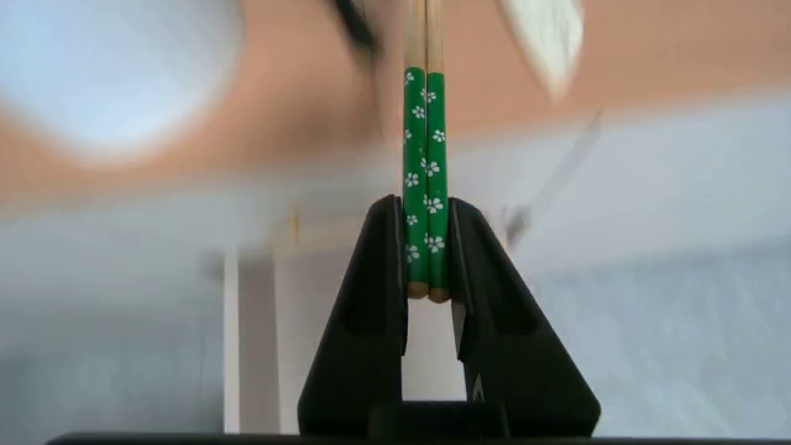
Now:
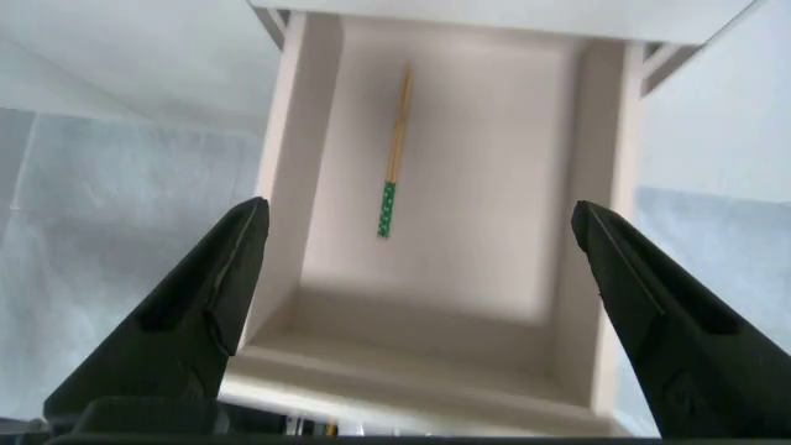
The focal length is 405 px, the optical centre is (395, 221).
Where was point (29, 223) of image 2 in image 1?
out of view
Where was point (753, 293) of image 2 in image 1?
[692, 335]
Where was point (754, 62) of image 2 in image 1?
[577, 222]
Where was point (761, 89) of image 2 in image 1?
[595, 228]
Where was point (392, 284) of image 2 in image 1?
out of view
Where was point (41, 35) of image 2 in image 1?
[17, 328]
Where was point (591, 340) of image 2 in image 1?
out of view
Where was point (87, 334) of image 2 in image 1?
out of view
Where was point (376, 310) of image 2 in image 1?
out of view
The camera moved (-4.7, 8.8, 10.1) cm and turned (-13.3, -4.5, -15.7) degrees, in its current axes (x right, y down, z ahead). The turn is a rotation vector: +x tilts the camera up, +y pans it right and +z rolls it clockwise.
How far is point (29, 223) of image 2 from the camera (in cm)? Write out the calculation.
In image 1: out of view, so can't triangulate
Depth by eye: about 94.1 cm
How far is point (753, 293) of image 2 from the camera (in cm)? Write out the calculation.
In image 1: (692, 335)
Lens distortion: small
Corrected for the turn = (692, 335) rotated by (13.3, 4.5, 15.7) degrees = (693, 322)
Shift in x = 693 - 753 = -60 px
Pixels from centre = 693 - 395 = 298 px
Depth = (focal length * move right - pixels from centre * move ahead) / shift = (405 * (-4.7) - 298 * 10.1) / (-60) = (-1903.5 - 3009.8) / (-60) = -4913.3 / (-60) = 81.9 cm
